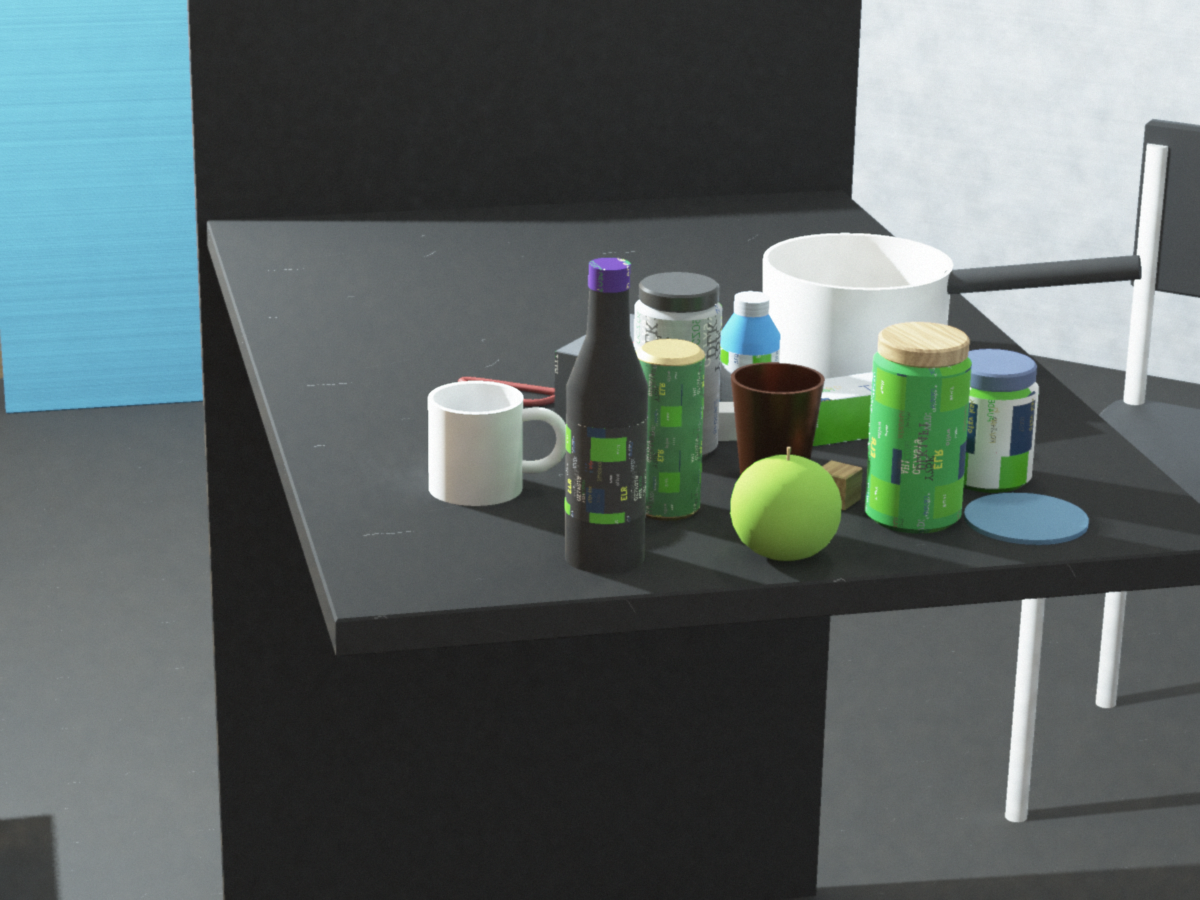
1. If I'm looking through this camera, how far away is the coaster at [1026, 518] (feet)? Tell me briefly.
Somewhere near 6.9 ft.
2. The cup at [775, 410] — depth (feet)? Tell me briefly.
6.9 ft.
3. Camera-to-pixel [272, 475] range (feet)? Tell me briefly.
Roughly 9.7 ft.
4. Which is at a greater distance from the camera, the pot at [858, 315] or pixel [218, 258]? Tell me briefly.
I'd go with pixel [218, 258].
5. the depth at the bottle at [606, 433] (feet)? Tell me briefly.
I'd say 6.4 ft.
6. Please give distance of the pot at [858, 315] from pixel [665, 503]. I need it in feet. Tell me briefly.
Around 1.2 ft, point to point.
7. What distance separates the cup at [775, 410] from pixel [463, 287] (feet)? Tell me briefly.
Best guess: 2.0 ft.
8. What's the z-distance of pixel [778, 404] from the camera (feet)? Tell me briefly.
The camera is 6.9 ft from pixel [778, 404].
